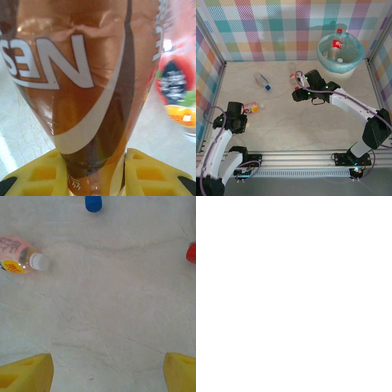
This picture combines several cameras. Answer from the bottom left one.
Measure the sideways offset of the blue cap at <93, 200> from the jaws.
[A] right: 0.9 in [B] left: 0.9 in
B
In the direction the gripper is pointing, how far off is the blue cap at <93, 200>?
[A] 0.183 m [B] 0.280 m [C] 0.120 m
B
